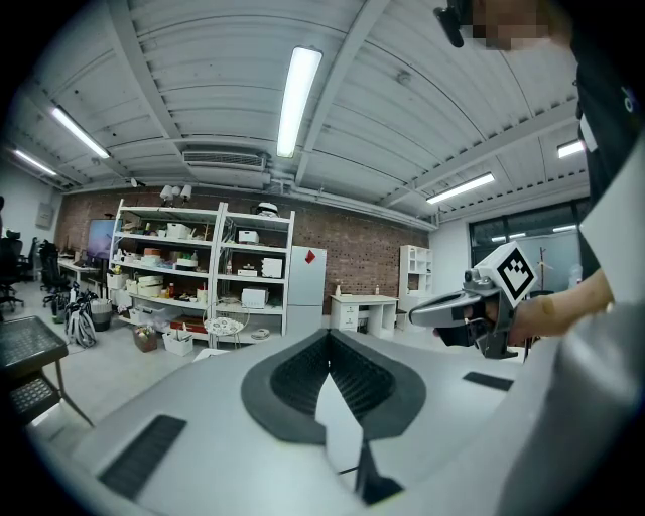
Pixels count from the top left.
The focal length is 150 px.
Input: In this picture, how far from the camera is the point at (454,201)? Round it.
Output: approx. 270 cm
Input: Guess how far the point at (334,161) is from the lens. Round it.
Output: approx. 213 cm
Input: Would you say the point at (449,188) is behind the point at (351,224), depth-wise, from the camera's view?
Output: no
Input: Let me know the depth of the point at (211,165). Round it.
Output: approx. 175 cm
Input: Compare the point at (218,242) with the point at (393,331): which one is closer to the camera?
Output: the point at (218,242)
